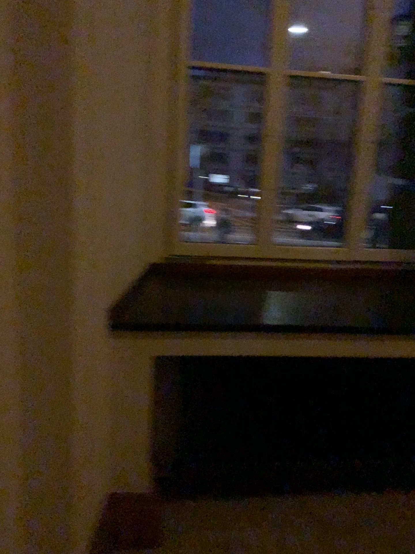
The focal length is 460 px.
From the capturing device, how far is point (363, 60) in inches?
102

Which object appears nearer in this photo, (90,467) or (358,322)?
(90,467)

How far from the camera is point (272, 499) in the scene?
2098mm

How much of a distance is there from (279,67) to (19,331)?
6.85ft

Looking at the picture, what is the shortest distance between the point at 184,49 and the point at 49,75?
1533 millimetres

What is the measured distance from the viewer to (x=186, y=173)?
2604 millimetres

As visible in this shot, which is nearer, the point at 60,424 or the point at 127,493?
the point at 60,424

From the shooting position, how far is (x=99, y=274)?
5.36 ft

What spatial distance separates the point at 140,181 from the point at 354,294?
1.23 m

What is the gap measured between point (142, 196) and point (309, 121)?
3.49 ft

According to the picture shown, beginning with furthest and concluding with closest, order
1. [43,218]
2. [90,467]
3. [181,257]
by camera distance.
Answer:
1. [181,257]
2. [90,467]
3. [43,218]

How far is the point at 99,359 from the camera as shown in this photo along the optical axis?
1660mm

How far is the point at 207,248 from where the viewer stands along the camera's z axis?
8.79ft

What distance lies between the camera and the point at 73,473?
147cm

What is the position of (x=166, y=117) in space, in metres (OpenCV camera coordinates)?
(-0.22, -0.84, 2.52)

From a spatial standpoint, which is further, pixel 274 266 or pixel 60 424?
pixel 274 266

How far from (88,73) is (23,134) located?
1.21 feet

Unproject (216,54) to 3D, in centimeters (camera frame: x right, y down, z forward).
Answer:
(5, -118, 249)

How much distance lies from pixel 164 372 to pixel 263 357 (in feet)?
1.42

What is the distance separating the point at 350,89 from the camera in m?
2.62

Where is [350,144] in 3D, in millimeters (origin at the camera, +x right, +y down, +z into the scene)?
(841, -737, 2691)

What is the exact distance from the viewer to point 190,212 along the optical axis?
264cm

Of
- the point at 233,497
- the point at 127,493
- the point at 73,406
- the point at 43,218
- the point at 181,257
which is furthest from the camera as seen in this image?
the point at 181,257
